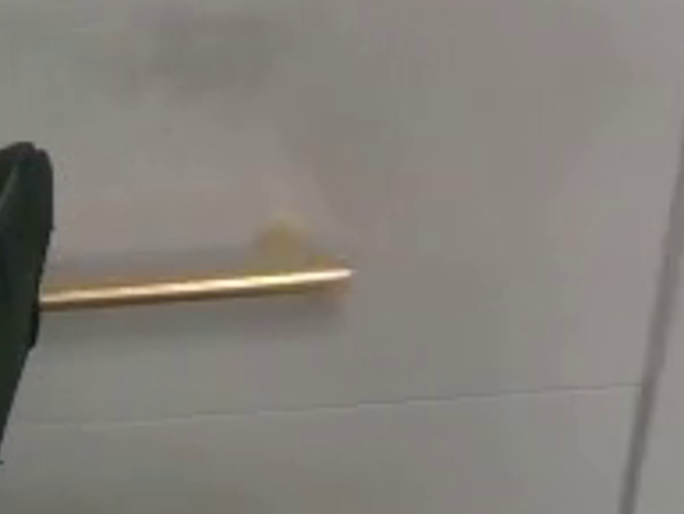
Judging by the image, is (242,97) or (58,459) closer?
(242,97)

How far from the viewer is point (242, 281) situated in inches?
18.66

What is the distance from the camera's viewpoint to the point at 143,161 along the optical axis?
436 millimetres

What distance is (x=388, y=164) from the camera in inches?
17.45

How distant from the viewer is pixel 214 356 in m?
0.530

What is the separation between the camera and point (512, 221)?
18.54 inches

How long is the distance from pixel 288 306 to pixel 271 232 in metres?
0.049

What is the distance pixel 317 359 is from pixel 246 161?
130 millimetres

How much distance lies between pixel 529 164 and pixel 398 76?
0.070 meters

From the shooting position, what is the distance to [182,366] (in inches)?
21.09

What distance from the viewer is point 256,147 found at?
17.07 inches

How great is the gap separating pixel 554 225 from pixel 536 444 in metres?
0.170

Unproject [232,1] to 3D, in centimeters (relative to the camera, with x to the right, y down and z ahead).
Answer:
(-3.6, -8.5, 38.3)

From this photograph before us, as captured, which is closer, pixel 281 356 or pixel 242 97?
pixel 242 97

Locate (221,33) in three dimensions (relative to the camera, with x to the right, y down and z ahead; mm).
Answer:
(-40, -76, 393)

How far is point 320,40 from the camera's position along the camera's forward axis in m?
0.397

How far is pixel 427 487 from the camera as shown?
2.055 feet

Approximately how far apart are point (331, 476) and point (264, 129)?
9.77 inches

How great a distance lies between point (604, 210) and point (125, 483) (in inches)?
11.50

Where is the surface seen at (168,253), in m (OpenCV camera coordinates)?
(-0.069, -0.002, 0.473)

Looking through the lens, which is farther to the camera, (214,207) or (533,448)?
(533,448)
